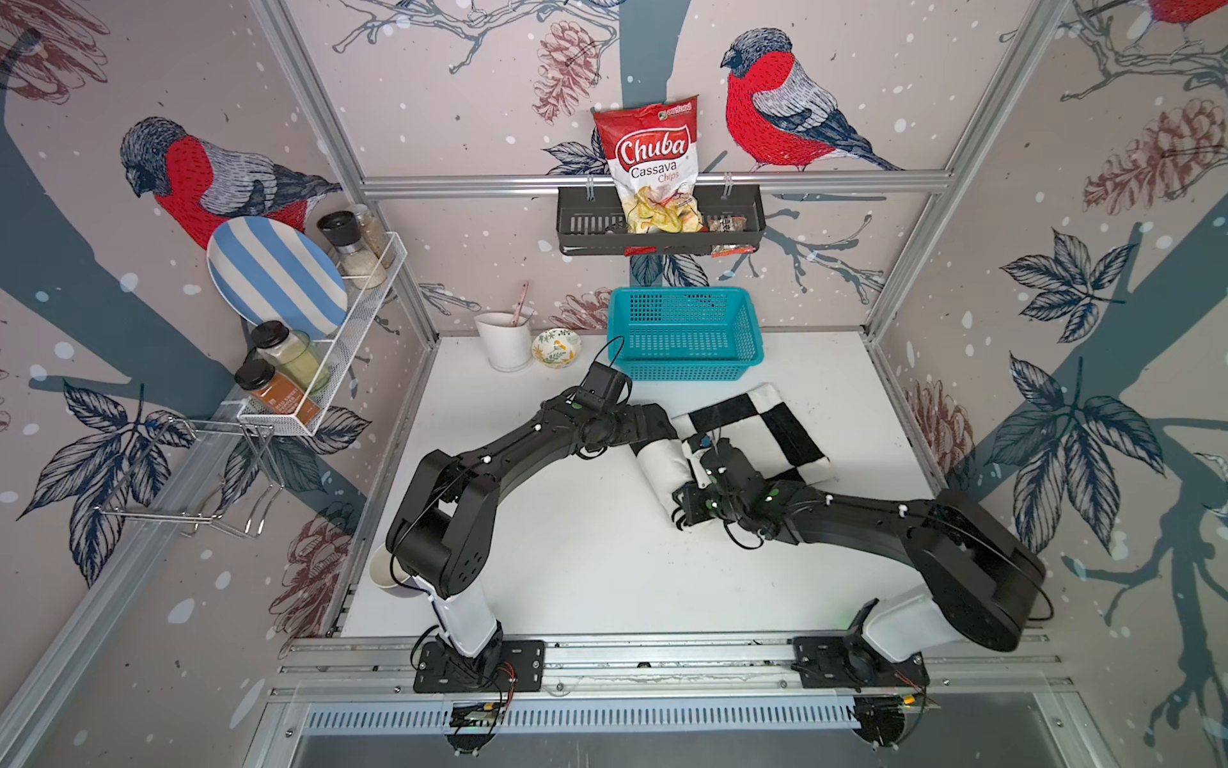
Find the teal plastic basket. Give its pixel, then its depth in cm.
(675, 334), 123.2 cm
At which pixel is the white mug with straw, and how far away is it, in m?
(505, 335), 1.062 m
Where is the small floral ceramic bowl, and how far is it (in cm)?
(557, 349), 119.0 cm
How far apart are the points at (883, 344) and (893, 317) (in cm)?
9.5
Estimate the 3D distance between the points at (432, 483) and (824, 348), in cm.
103.4
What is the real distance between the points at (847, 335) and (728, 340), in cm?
32.1
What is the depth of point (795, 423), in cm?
101.8
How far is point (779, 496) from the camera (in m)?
0.67
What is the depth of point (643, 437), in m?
0.84
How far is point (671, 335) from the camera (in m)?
1.23
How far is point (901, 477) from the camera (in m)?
0.97
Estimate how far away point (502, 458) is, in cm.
53.3
